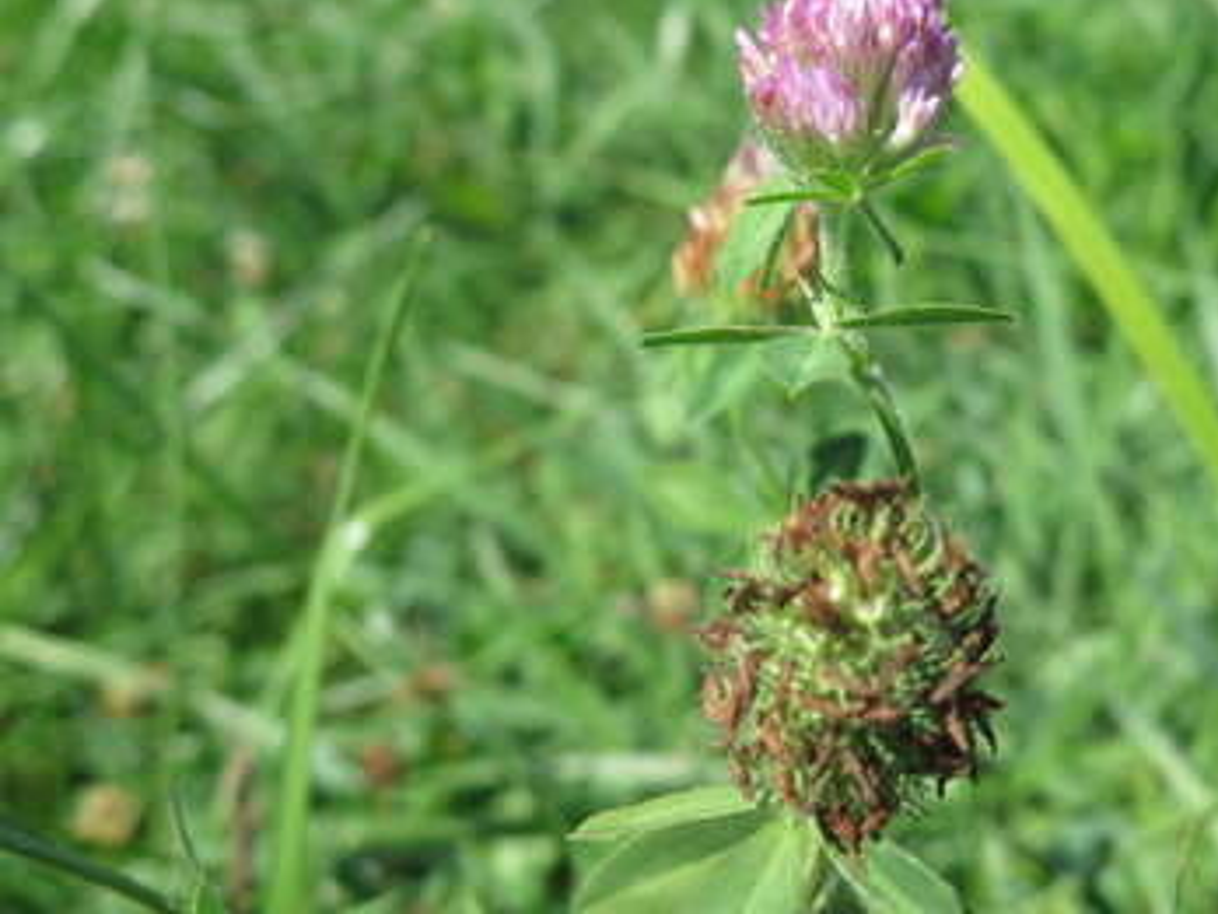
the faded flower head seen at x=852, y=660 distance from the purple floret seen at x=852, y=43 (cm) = 5.0
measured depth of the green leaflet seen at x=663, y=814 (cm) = 20.1
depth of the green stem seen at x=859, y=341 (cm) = 20.9
